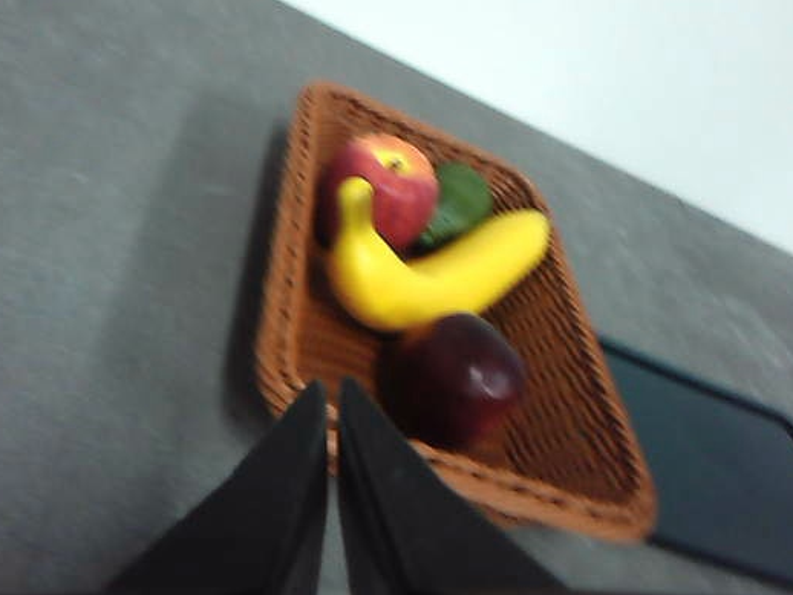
> how much left or right till im lined up with the plum
I need it in inches.
right by 2.1
> How far to the left or right of where the gripper is pointing is the banana in inches?
right by 2.1
> Say the depth of the banana. I need it in inches.
14.8
